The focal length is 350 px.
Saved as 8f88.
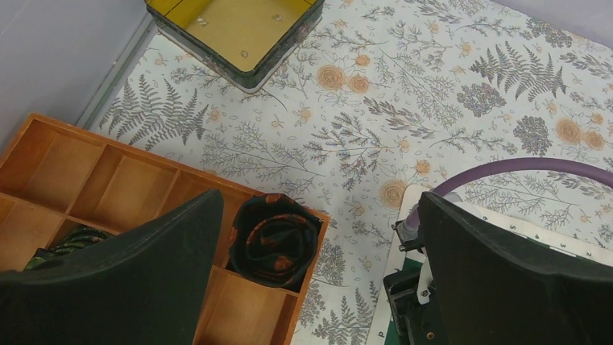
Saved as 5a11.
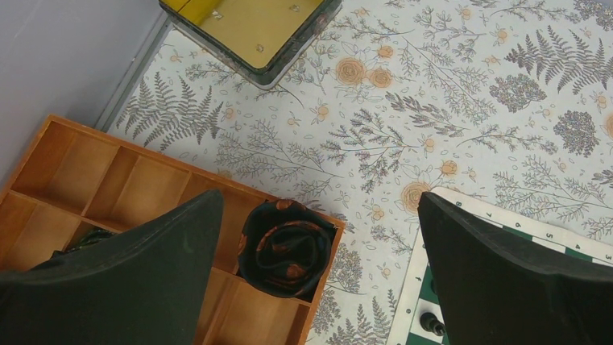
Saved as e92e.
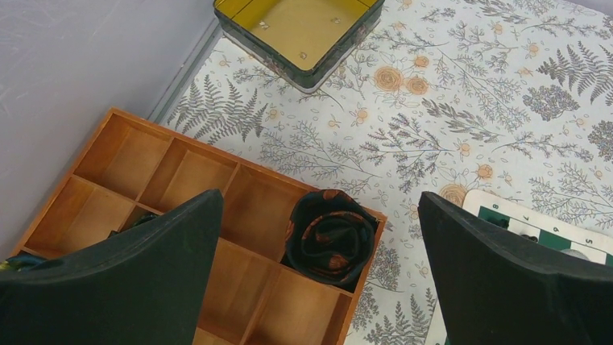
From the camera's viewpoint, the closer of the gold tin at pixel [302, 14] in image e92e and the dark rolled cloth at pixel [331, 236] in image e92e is the dark rolled cloth.
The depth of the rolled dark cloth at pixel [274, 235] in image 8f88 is thirty-six centimetres.
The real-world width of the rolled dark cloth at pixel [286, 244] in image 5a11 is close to eight centimetres.
